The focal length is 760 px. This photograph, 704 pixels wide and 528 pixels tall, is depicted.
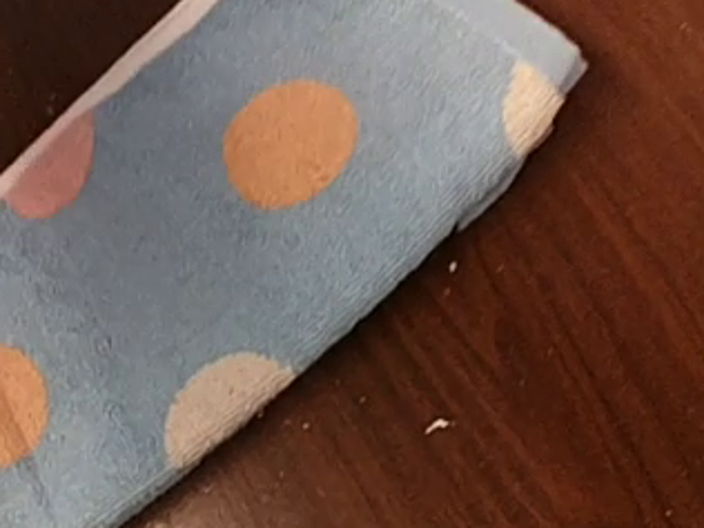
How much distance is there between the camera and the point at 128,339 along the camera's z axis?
23.3 centimetres

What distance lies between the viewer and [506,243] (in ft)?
0.765

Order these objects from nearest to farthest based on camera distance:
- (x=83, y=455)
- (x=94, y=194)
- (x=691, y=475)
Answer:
(x=691, y=475), (x=83, y=455), (x=94, y=194)

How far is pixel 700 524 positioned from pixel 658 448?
2.7 centimetres

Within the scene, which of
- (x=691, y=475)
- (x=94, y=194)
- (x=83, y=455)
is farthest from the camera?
(x=94, y=194)

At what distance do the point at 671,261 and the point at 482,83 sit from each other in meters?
0.081

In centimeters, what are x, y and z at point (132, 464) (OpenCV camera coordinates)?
(-6.7, 6.3, 22.3)

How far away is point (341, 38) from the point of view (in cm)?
24.3

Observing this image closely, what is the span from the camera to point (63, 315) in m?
0.239

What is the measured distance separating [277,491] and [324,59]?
0.457 feet

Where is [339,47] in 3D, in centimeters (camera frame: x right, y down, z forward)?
(-0.4, -7.1, 24.2)

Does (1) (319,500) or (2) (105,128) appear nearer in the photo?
(1) (319,500)

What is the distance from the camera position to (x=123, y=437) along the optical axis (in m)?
0.225

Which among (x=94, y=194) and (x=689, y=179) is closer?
(x=689, y=179)

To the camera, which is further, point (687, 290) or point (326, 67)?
point (326, 67)

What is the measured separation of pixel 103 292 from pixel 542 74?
0.507 ft

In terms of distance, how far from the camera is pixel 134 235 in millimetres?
241

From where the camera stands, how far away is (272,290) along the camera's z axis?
226mm

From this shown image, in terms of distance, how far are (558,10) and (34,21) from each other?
0.212 m

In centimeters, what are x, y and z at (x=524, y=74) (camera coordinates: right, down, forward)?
(5.2, -5.6, 21.8)

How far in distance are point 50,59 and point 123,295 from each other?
0.375 ft

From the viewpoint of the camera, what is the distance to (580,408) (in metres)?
0.217

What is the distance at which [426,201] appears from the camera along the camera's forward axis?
0.221 metres
